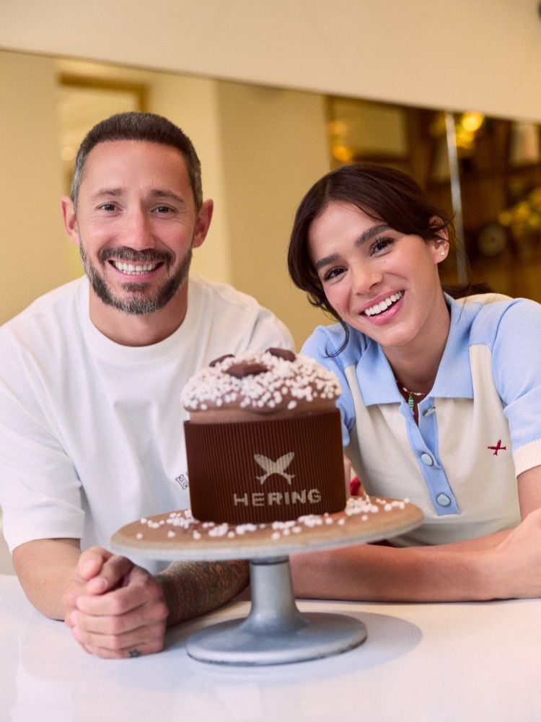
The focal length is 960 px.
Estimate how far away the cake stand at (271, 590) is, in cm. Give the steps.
Opposite edges: (110, 546), (422, 522)
Real span ≈ 32.4 cm
Apparent span = √((422 - 110)² + (546 - 522)²) = 313 px
Distance from the camera = focal length · real span / apparent span = 960 · 32.4 / 313 = 99.4 cm
